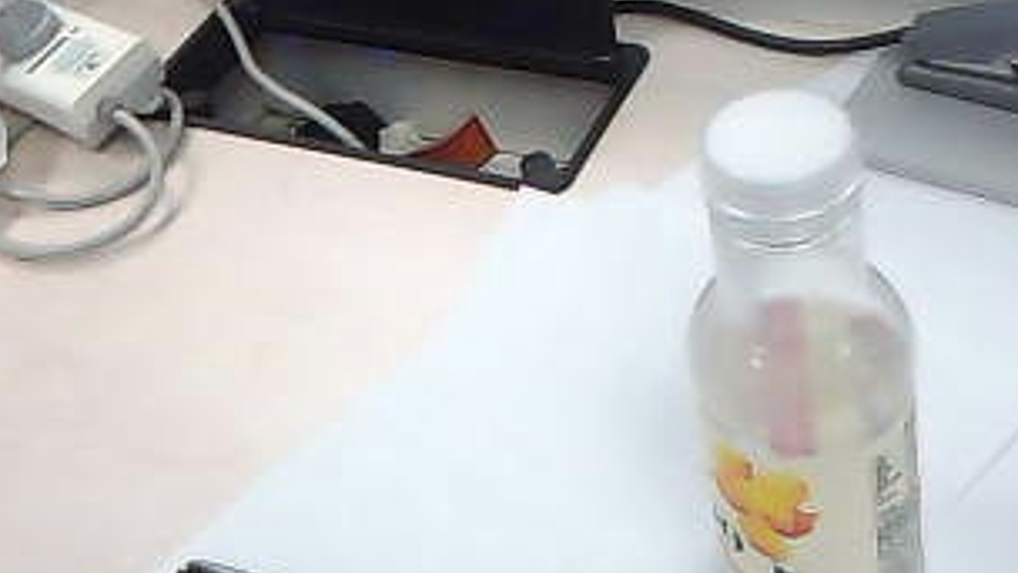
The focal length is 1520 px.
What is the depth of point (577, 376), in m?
0.61
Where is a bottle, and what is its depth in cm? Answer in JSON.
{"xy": [802, 330], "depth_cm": 41.0}
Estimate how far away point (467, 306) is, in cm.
65.8
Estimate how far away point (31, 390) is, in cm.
67.8
